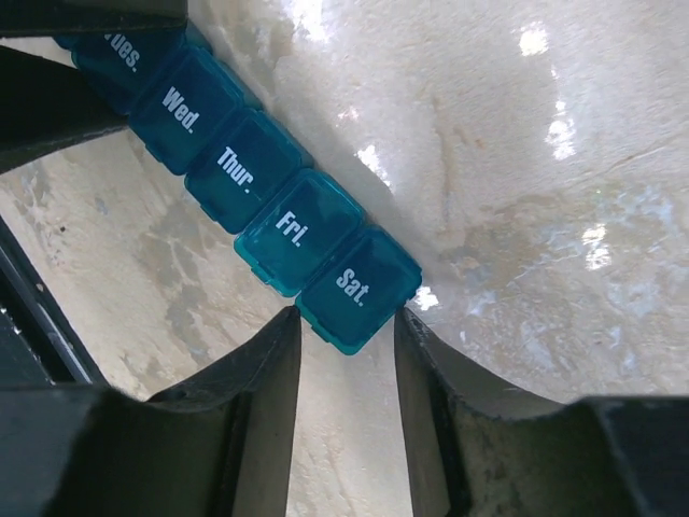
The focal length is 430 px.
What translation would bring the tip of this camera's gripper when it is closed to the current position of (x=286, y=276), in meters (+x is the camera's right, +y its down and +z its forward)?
(-0.022, -0.014, 0.002)

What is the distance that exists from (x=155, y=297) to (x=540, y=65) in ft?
0.65

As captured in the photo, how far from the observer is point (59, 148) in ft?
0.46

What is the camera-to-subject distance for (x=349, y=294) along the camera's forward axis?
5.90 inches

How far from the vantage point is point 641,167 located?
0.435ft

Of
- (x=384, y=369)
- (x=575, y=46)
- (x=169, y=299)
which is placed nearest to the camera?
(x=575, y=46)

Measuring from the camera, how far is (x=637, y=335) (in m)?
0.15

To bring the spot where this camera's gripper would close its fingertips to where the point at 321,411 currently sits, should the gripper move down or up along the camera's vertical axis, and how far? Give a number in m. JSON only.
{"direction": "down", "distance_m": 0.055}

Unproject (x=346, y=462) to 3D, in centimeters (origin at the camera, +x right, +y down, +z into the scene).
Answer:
(-0.4, 10.2, 21.8)

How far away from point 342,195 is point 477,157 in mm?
49

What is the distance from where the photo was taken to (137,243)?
20.8 cm

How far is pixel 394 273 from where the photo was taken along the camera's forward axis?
14.7 centimetres

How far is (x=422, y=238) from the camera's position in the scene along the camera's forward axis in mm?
163

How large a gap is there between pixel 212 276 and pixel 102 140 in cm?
7.9

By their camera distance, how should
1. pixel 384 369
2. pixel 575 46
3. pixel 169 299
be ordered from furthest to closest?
pixel 169 299 → pixel 384 369 → pixel 575 46

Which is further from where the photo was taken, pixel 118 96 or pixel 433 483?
pixel 118 96

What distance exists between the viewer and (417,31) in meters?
0.14

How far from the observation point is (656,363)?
0.501 ft

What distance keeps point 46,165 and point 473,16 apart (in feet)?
0.68

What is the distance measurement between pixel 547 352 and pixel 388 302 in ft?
0.22

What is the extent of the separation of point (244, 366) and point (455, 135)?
0.343 ft

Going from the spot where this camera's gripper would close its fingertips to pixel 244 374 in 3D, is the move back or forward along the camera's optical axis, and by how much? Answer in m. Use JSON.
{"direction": "back", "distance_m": 0.063}

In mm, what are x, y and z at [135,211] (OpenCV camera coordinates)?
(-104, -26, 201)

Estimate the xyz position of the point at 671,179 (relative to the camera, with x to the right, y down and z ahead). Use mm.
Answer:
(100, -27, 131)

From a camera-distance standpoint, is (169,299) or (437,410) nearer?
(437,410)

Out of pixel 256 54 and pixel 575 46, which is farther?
pixel 256 54

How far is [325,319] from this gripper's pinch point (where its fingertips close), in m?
0.009
